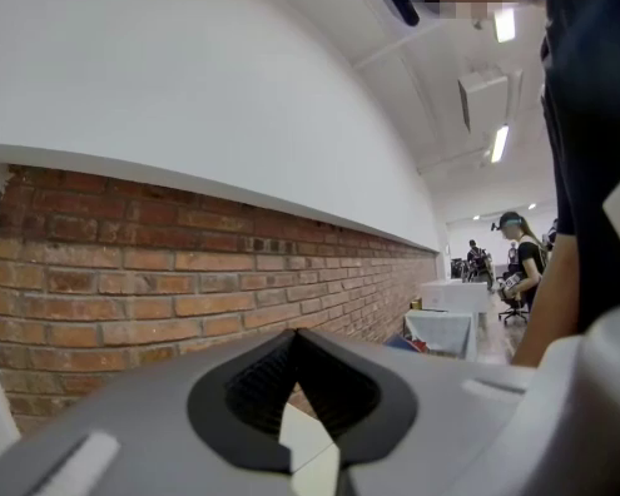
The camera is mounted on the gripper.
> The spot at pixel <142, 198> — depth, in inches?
13.8 in
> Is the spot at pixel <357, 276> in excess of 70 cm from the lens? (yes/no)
yes
